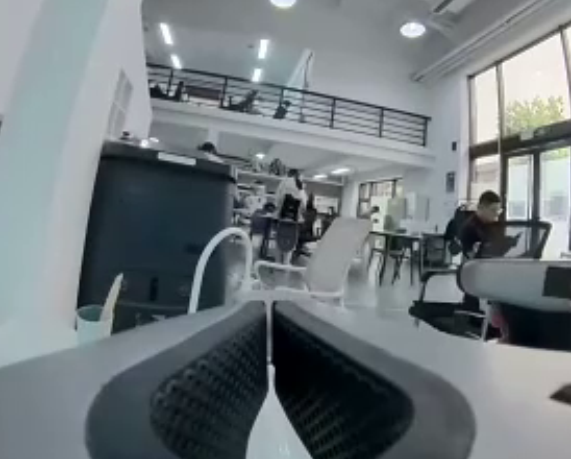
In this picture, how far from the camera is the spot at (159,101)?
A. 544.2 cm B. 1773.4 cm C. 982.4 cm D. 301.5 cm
A.

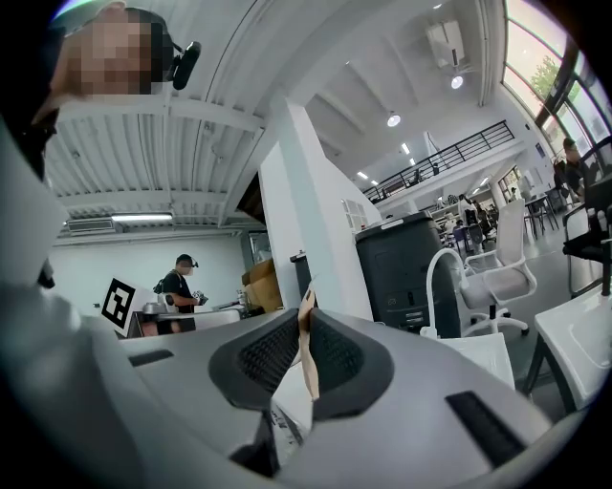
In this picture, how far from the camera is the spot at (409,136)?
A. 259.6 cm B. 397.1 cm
B.

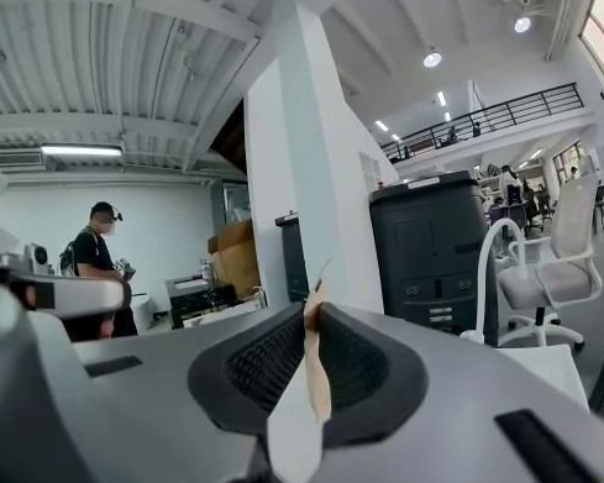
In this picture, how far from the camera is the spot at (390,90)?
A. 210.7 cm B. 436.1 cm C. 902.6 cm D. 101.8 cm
B.

